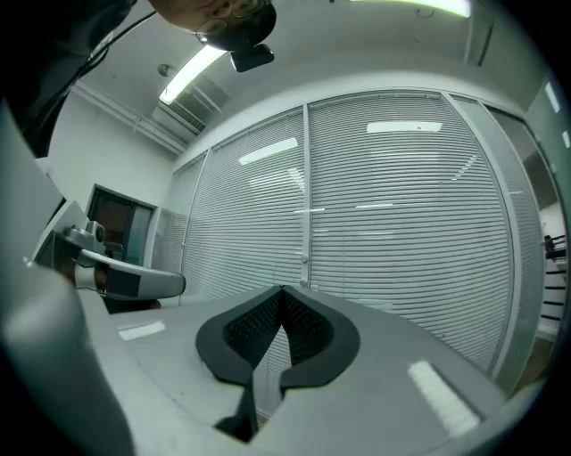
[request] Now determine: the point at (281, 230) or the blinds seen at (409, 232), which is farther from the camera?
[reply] The point at (281, 230) is deeper.
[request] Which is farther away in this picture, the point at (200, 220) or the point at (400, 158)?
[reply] That would be the point at (200, 220).
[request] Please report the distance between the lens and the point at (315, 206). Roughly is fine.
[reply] Close to 0.58 m.
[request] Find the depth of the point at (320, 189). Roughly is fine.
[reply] Maybe 0.59 m.
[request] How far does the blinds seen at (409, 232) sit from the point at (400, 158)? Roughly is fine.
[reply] I'd say 0.32 m.
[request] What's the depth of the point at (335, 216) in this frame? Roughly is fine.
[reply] It's roughly 0.54 m from the lens.
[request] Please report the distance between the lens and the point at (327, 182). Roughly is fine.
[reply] The depth is 0.58 m.
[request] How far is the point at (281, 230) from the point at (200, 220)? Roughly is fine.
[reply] Looks like 0.71 m.
